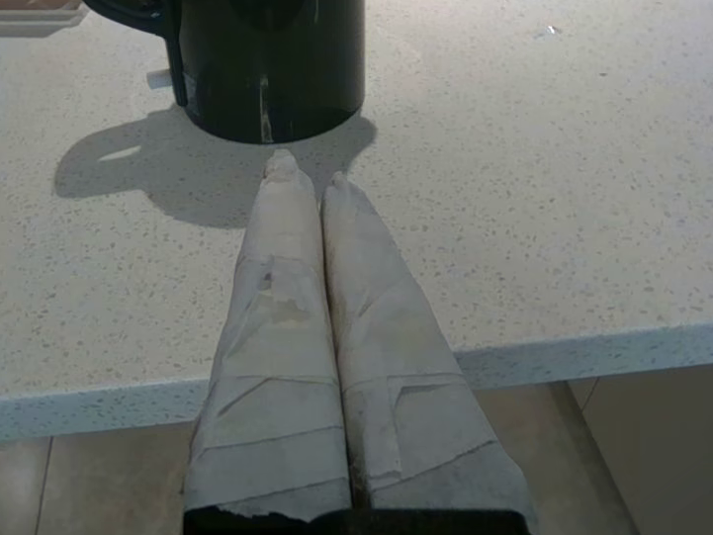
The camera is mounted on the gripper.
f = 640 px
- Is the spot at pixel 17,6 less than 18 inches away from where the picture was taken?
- nope
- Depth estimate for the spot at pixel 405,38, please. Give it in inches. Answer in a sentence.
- From the lens, the spot at pixel 405,38 is about 21.3 inches away.
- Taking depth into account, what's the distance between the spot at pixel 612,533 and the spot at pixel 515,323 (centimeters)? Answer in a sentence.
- A straight line from the spot at pixel 612,533 to the spot at pixel 515,323 would be 88.8 centimeters long.
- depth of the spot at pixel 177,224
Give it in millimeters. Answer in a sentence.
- The spot at pixel 177,224 is at a depth of 380 millimeters.
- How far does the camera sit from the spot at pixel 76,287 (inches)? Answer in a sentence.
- Along the camera's viewing axis, the spot at pixel 76,287 is 13.5 inches out.
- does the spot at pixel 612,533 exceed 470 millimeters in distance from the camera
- yep
